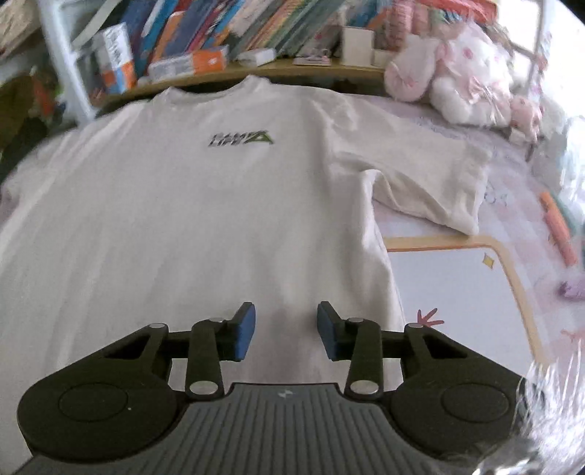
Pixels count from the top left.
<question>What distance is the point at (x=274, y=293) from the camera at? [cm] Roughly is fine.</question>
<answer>17 centimeters</answer>
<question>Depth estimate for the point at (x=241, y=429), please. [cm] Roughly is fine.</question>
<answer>4 centimeters</answer>
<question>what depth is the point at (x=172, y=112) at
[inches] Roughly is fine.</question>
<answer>14 inches</answer>
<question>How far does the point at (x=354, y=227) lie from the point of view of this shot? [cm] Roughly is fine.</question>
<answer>19 centimeters</answer>
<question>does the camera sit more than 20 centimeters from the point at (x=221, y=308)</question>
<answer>nope</answer>
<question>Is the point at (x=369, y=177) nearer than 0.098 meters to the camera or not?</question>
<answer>nope</answer>
